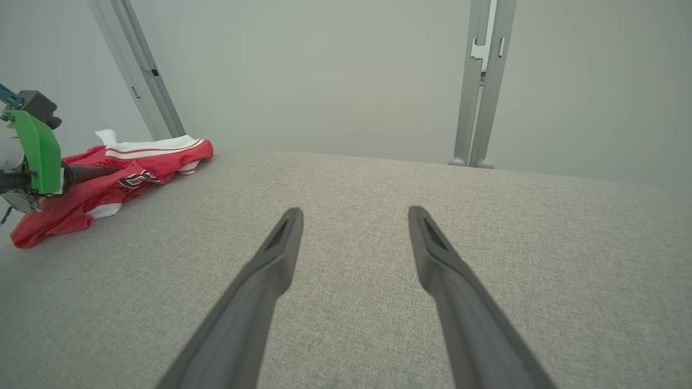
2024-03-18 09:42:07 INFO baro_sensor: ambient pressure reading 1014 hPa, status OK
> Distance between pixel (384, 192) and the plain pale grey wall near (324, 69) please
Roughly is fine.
48 cm
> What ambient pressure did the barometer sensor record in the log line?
The sensor recorded an ambient pressure of 1014 hPa.
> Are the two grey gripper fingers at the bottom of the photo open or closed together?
The two gripper fingers are open, with a gap between them.
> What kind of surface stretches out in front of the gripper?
A flat, speckled beige-grey surface
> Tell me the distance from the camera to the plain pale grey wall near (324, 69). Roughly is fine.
68 cm
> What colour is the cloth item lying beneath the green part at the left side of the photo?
Red
